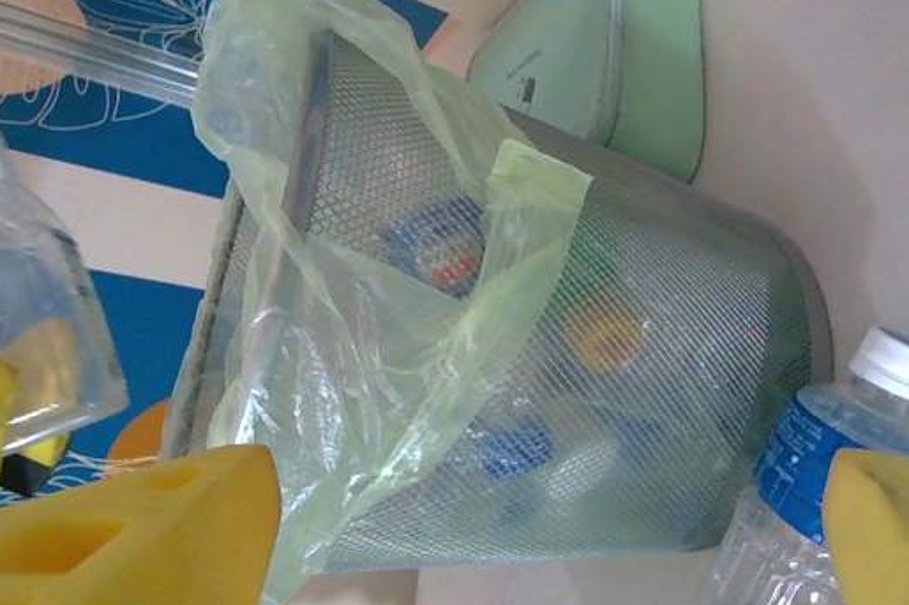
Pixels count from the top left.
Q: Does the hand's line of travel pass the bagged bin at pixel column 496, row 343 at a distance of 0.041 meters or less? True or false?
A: false
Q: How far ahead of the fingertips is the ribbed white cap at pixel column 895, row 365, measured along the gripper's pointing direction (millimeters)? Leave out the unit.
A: 160
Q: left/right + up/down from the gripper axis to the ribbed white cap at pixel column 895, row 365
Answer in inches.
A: right 5.6, down 4.0
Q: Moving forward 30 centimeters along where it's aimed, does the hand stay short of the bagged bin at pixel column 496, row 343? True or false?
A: false
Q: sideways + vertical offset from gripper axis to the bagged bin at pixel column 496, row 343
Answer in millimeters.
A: left 19, down 72
